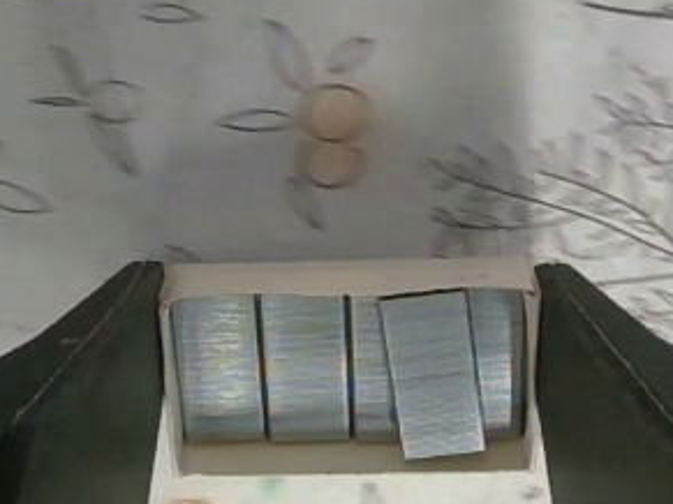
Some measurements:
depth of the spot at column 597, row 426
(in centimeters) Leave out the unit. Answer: 11.3
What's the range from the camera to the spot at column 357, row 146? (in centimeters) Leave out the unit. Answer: 14.9
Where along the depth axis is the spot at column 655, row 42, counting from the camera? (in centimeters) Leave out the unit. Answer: 14.8
